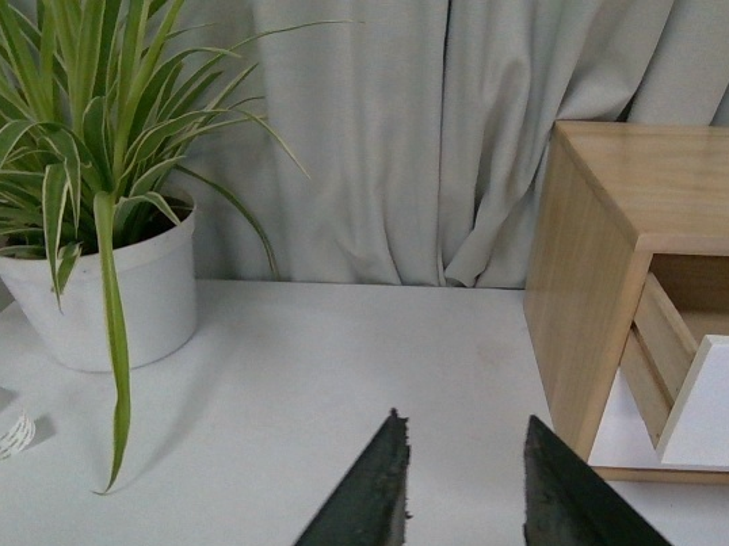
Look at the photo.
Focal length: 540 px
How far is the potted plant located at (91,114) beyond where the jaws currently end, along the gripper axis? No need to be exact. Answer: 30 centimeters
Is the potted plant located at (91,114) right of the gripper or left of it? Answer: left
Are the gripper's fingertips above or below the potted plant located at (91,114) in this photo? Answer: below
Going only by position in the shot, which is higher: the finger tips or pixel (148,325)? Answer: pixel (148,325)
